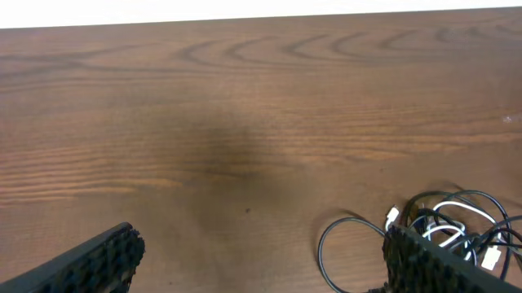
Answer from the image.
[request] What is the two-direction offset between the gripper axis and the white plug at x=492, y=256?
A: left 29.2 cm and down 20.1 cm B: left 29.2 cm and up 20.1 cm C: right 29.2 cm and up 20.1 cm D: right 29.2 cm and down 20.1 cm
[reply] D: right 29.2 cm and down 20.1 cm
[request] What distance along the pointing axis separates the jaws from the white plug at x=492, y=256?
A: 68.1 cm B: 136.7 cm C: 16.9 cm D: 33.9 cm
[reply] C: 16.9 cm
